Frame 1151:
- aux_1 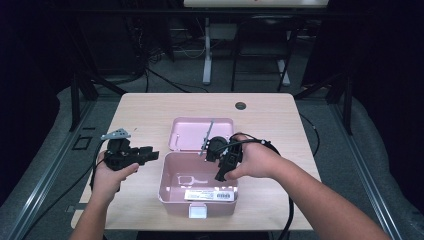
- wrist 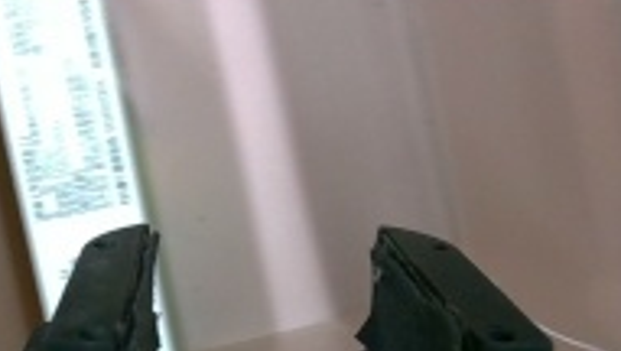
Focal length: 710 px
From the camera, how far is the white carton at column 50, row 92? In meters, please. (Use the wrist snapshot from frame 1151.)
0.162 m.

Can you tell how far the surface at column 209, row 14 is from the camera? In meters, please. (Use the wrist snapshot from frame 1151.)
0.263 m.

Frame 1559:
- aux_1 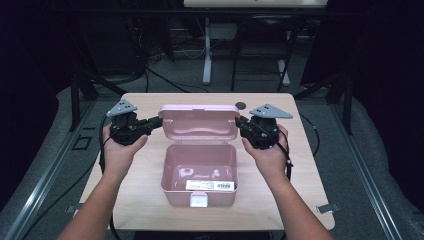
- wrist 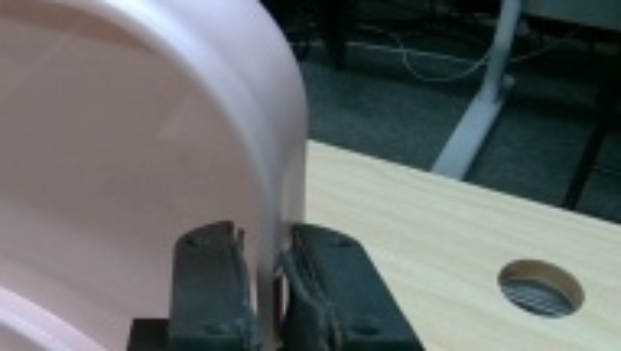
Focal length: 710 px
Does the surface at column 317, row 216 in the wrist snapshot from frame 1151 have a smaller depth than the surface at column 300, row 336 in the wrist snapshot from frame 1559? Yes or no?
No.

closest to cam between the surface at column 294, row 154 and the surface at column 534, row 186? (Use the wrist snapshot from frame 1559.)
The surface at column 294, row 154.

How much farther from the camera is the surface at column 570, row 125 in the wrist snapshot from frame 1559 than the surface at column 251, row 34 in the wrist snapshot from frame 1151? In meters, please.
1.534 m.

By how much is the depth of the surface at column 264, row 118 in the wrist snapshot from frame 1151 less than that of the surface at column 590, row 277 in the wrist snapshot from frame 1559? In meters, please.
0.203 m.

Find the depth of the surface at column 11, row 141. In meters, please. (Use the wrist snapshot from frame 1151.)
0.160 m.

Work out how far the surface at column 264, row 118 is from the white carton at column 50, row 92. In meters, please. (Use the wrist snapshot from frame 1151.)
0.113 m.

